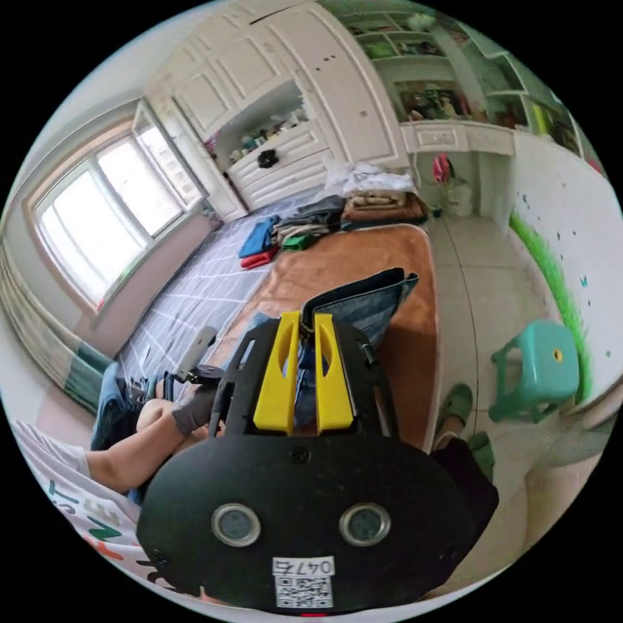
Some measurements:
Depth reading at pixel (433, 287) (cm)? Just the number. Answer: 39.6
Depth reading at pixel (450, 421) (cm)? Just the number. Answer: 46.4
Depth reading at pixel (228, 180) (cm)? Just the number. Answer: 127.0
